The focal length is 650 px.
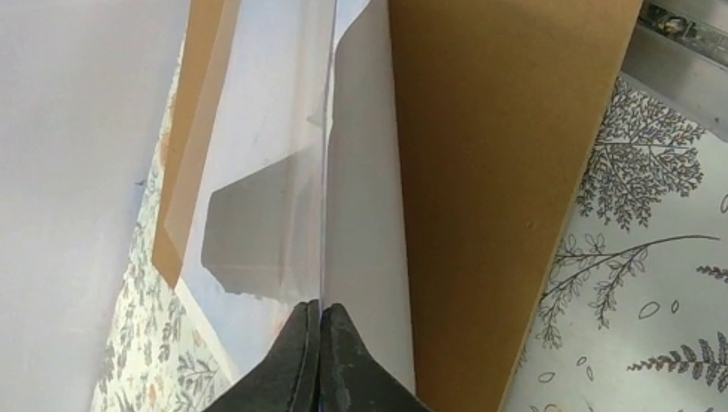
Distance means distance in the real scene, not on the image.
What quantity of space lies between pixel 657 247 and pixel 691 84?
0.061m

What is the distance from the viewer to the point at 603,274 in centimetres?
23.9

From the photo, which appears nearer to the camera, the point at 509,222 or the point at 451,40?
the point at 509,222

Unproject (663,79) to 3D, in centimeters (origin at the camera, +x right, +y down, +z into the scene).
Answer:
(10.9, -4.6, 24.4)

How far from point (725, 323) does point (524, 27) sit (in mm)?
132

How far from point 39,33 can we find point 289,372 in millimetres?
514

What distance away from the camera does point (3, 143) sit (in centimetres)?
54.6

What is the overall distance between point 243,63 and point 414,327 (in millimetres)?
245

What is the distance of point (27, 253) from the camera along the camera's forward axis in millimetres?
618

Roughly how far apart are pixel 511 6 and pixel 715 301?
5.41 inches

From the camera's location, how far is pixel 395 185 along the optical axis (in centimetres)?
31.2

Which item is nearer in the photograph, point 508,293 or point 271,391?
point 271,391

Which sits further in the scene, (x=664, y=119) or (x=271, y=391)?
(x=664, y=119)

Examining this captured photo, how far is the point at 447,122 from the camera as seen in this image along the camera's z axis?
0.974 feet

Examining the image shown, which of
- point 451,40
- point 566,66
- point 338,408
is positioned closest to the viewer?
point 338,408

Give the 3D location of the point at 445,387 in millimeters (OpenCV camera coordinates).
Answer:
(37, 83, 293)

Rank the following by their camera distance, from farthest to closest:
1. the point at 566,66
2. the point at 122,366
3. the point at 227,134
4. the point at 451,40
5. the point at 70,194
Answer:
the point at 122,366 > the point at 70,194 > the point at 227,134 > the point at 451,40 > the point at 566,66

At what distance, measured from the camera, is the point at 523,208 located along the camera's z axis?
262mm

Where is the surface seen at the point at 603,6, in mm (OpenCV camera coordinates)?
(85, -71, 238)

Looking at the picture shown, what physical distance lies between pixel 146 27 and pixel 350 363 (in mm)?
523

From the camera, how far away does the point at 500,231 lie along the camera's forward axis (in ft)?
0.890

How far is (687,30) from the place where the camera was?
0.797ft

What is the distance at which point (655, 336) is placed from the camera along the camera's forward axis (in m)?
0.223
